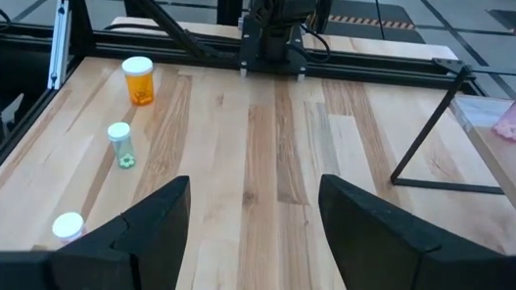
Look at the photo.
So, the small bluish medicine bottle at x=118, y=131 or the small orange bottle at x=138, y=68, which would you say is closer to the gripper's fingertips?
A) the small bluish medicine bottle
B) the small orange bottle
A
Need to move the gripper toward the pink bottle at x=514, y=124 — which way sideways should it go?
A) right
B) left
A
If the robot picked up the pink bottle at x=514, y=124, which way would it have to carry it in the image to reach the small orange bottle at x=138, y=68, down or up?
A) up
B) down
A
To get the small orange bottle at x=138, y=68 over to the pink bottle at x=514, y=124, would it have to move closer to the camera or farther from the camera?
A) closer
B) farther
A
